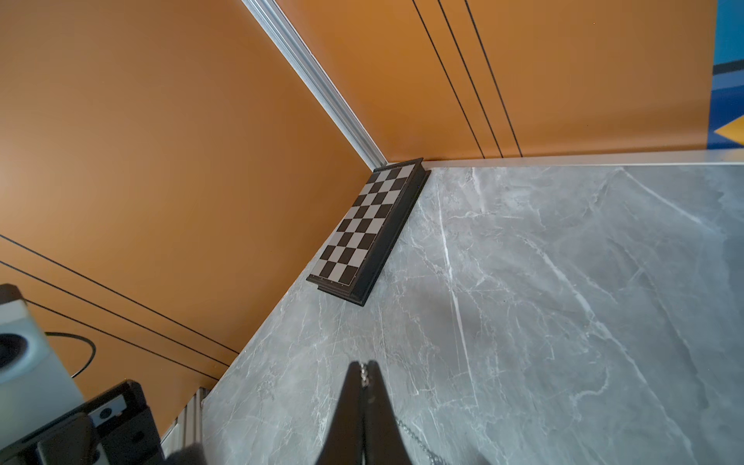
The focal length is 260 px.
object length the chessboard: 0.315 m
depth to the chessboard: 0.490 m
